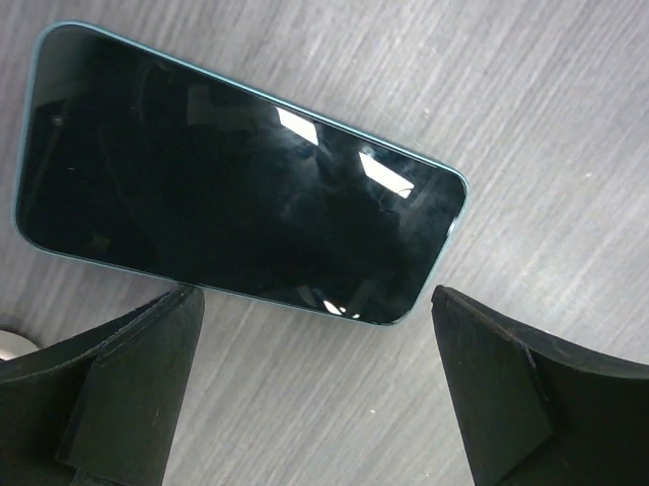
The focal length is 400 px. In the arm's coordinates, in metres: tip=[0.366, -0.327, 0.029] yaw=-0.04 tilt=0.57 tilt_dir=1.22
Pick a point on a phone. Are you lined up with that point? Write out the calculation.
Phone: pixel (165, 169)
Spot straight below the gripper: (313, 286)
Gap right in the image ≈ -0.048 m
Gap up in the image ≈ 0.047 m
Image right, in the arm's axes = (cos(yaw), sin(yaw)) = (cos(-0.04), sin(-0.04)) = (0.999, -0.040)
Image up, in the arm's axes = (-sin(yaw), cos(yaw)) = (0.040, 0.999)
Move = gap right × image right + gap up × image up = -0.048 × (0.999, -0.040) + 0.047 × (0.040, 0.999) = (-0.046, 0.049) m
Goal = tip + move = (0.366, -0.327) + (-0.046, 0.049) = (0.320, -0.278) m
Distance to move = √((-0.046)² + 0.049²) = 0.067 m
Lined up (within 0.02 m)? 0.067 ≥ 0.02, so no
